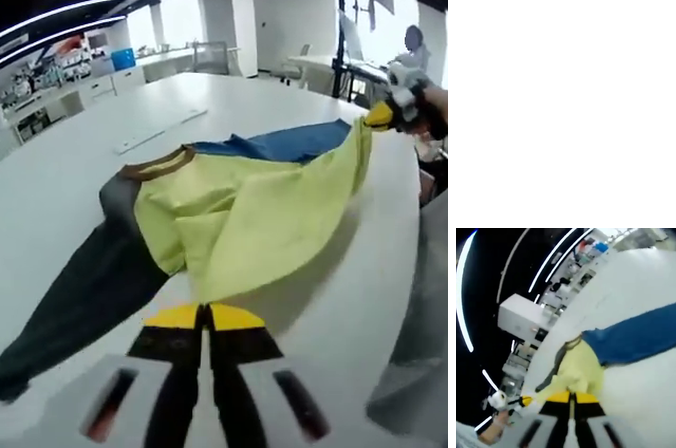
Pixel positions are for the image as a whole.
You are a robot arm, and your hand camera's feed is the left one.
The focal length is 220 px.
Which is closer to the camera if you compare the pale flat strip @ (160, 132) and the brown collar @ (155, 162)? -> The brown collar.
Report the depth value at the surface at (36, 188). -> About 377mm.
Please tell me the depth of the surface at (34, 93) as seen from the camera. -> About 3055mm.
